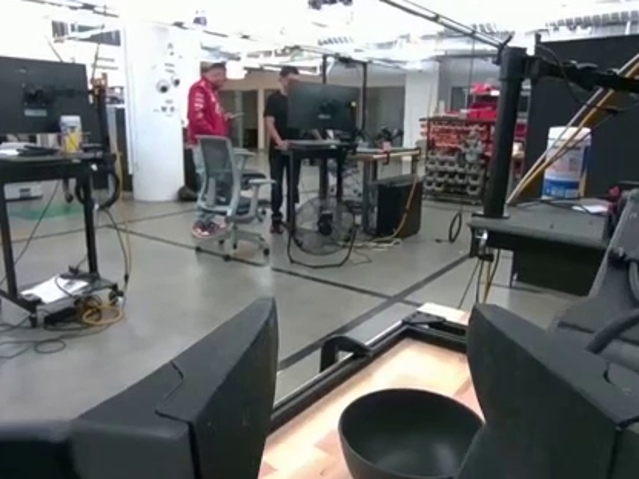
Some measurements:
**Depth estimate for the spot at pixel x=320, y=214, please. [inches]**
182 inches

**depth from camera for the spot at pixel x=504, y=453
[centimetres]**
9 centimetres

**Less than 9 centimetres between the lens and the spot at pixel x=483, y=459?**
no

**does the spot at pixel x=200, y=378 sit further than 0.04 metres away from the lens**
yes

